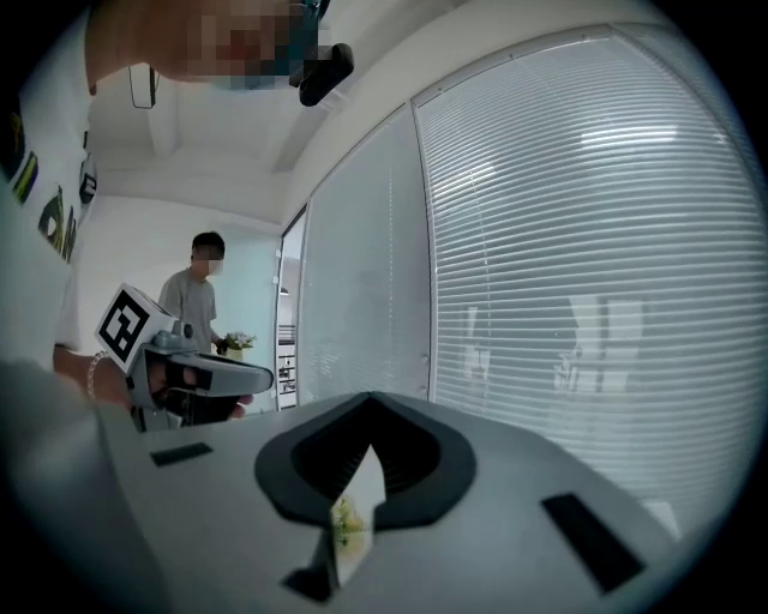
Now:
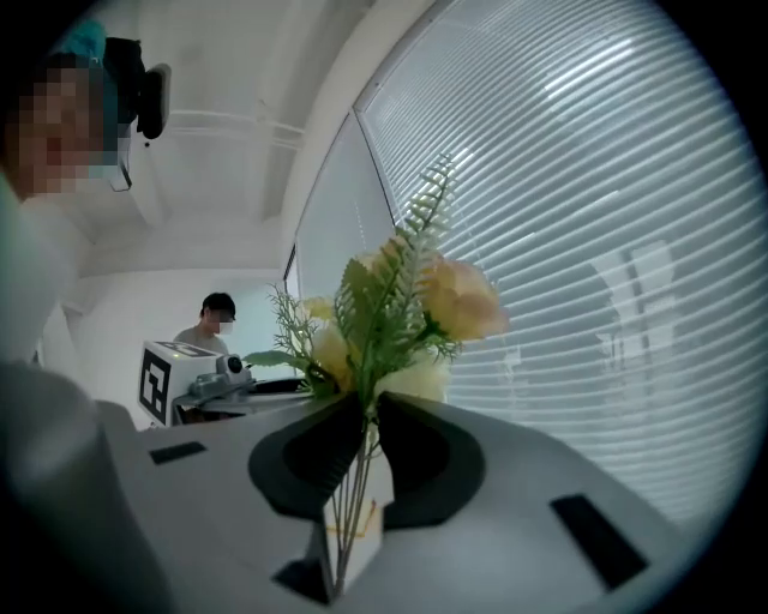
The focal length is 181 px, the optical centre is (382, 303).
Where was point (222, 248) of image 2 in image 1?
[225, 191]
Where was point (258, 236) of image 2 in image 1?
[264, 188]
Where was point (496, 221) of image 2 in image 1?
[511, 237]
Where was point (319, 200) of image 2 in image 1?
[349, 170]
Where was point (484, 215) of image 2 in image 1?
[503, 230]
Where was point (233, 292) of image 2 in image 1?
[225, 234]
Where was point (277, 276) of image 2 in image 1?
[276, 231]
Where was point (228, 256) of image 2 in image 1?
[229, 200]
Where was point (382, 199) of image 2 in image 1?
[420, 194]
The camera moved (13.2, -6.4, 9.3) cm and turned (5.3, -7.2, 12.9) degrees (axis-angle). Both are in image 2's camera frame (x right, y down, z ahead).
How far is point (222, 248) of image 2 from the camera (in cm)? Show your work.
Match in image 1: (225, 191)
Lens distortion: too large to triangulate
Depth ≈ 200.4 cm
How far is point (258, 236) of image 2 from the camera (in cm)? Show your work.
Match in image 1: (264, 188)
Lens distortion: too large to triangulate
Depth ≈ 233.2 cm
